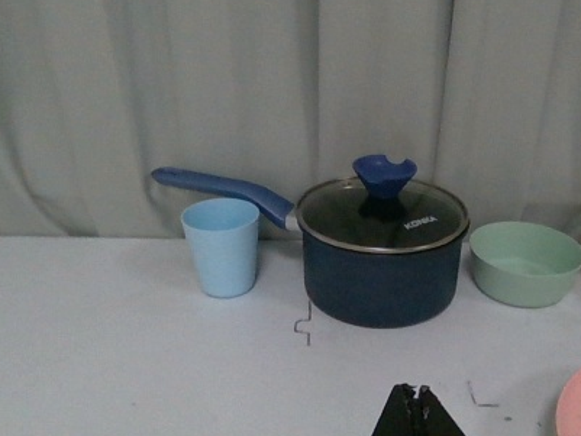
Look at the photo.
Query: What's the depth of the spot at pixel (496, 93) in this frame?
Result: The spot at pixel (496, 93) sits about 57.3 cm away.
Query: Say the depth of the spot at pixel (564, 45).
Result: The depth is 55.2 cm.
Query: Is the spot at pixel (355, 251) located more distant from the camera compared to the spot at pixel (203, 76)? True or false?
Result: false
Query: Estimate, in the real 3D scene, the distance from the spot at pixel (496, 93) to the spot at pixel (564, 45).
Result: ~7.7 cm
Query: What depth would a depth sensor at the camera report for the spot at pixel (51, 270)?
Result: Depth: 67.4 cm.
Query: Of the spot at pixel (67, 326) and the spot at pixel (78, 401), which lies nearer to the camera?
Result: the spot at pixel (78, 401)
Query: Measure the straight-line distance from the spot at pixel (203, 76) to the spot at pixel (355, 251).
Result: Roughly 23.8 cm in a straight line.
